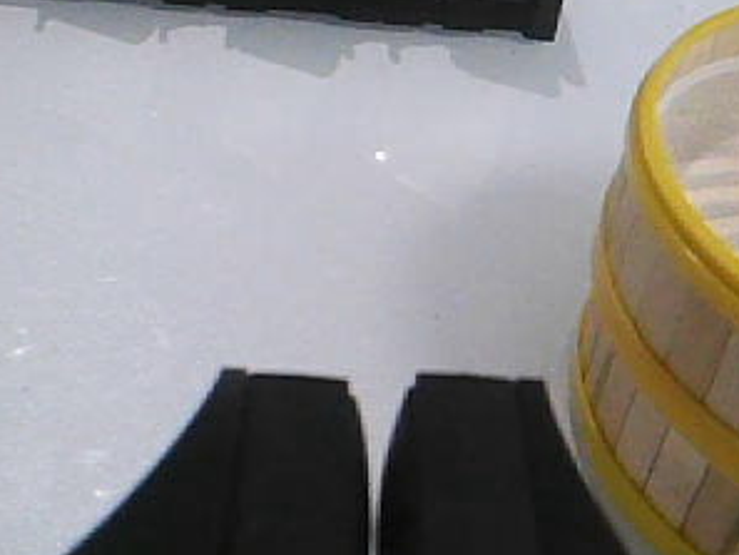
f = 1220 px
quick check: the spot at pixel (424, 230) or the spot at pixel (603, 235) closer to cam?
spot at pixel (603, 235)

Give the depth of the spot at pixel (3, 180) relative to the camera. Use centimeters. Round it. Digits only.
53

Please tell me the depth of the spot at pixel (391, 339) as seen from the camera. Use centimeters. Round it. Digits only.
49

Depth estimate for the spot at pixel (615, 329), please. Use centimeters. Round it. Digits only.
42

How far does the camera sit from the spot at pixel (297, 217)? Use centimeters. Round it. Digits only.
54

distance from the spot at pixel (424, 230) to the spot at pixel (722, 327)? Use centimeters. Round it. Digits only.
21

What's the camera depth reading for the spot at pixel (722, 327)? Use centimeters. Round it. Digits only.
35

